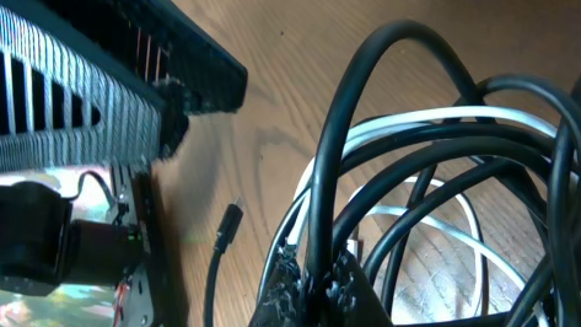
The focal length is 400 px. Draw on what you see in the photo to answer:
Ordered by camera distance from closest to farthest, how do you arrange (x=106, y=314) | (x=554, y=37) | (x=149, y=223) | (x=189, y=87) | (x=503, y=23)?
1. (x=189, y=87)
2. (x=554, y=37)
3. (x=503, y=23)
4. (x=106, y=314)
5. (x=149, y=223)

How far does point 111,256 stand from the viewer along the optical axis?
0.390 m

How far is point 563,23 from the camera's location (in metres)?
0.192

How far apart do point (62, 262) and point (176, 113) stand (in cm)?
32.6

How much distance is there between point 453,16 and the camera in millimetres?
241

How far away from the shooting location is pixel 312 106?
1.048 feet

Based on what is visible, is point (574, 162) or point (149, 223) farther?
point (149, 223)

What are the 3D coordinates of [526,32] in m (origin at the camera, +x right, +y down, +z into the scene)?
(0.126, -0.070, 0.205)

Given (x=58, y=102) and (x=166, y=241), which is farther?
(x=166, y=241)

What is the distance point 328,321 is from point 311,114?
0.254 meters

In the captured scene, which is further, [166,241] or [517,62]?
[166,241]

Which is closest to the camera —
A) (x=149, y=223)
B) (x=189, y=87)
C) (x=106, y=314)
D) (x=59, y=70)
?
(x=59, y=70)

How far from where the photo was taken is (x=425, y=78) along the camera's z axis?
0.246 m

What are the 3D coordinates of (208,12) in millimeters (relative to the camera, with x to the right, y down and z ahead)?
(-109, -201, 527)

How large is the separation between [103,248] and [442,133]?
368 mm

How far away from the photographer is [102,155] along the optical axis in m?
0.091

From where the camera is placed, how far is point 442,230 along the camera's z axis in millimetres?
200

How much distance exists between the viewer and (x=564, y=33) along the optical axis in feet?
0.625

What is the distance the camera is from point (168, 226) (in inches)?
17.53

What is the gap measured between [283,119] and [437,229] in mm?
171

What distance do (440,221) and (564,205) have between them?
10.9cm

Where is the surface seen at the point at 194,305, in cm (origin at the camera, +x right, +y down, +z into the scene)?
(-8.6, 12.8, 36.9)
